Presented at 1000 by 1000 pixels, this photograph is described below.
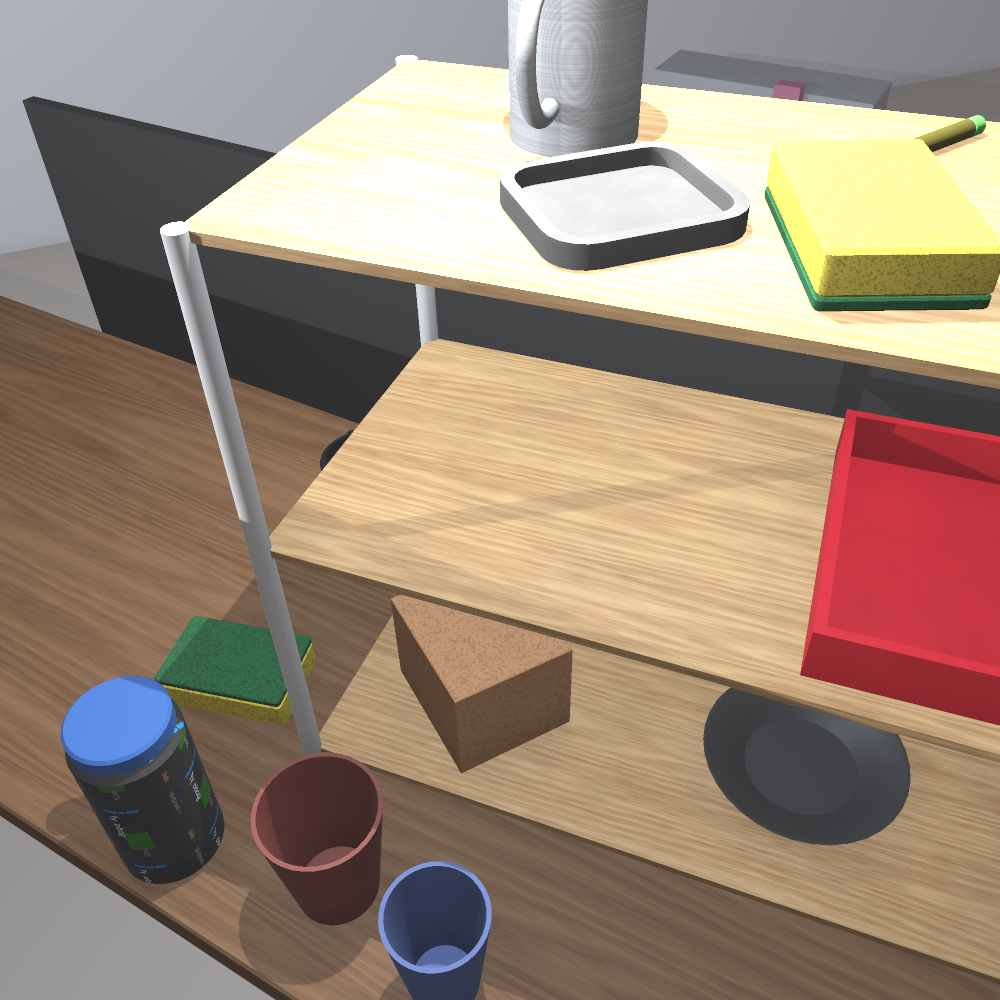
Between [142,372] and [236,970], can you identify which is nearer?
[236,970]

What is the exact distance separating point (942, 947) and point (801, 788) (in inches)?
5.19

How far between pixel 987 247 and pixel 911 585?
24.9 cm

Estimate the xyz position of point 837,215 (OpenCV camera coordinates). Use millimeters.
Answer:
(139, -117, 400)

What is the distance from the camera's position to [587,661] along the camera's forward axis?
80.9cm

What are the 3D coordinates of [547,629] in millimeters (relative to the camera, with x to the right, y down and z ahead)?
(27, 74, 556)

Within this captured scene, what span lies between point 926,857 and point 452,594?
391 mm

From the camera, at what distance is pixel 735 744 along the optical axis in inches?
29.00

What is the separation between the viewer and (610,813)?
70.5 cm

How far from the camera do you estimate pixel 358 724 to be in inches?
30.21

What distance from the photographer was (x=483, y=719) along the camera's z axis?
70.2cm

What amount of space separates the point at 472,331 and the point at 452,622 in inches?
23.67

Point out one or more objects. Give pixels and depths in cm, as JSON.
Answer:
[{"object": "jar", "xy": [143, 778], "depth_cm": 59.5}, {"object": "cup", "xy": [323, 830], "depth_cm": 68.0}]

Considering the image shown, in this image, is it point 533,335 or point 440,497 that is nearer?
point 440,497

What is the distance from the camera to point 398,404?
0.720 m

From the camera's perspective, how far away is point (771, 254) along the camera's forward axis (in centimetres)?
43.3

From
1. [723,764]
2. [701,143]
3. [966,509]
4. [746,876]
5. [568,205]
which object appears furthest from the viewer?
[723,764]

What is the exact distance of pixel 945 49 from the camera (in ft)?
12.969
